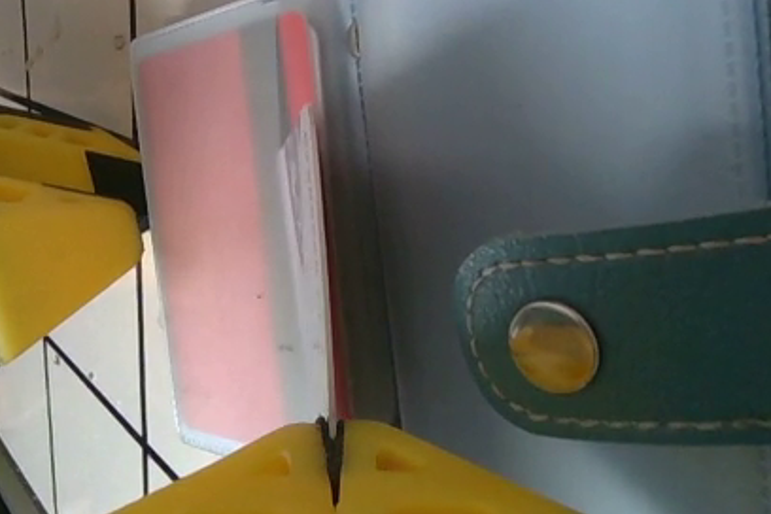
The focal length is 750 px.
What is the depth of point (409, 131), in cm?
11.6
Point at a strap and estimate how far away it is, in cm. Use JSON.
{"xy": [751, 354], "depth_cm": 6.6}
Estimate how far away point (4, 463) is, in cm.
40.4
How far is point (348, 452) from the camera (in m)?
0.080
